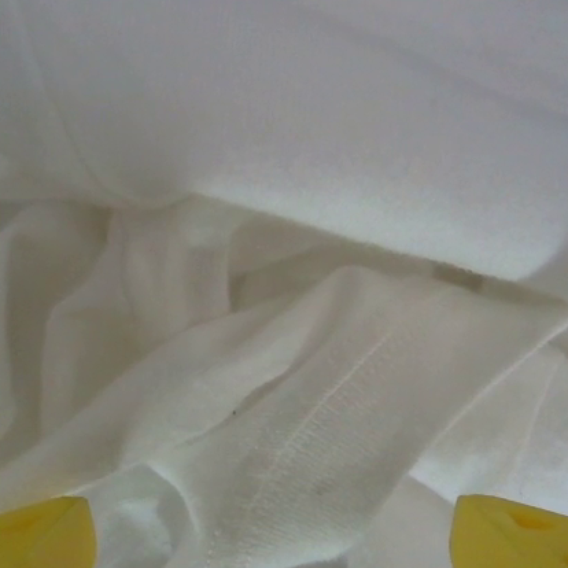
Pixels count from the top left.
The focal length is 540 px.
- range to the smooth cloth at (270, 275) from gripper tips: 44 mm
